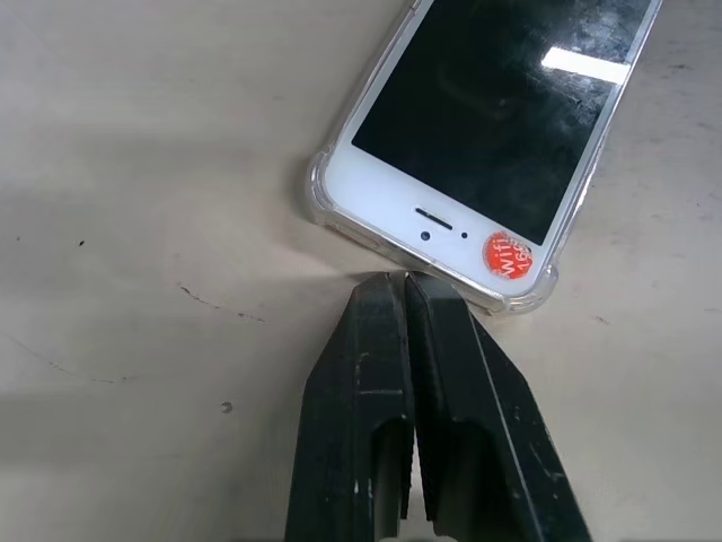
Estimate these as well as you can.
Width-wise, the small red sticker located at 508,254 comes in at 1.1 centimetres.
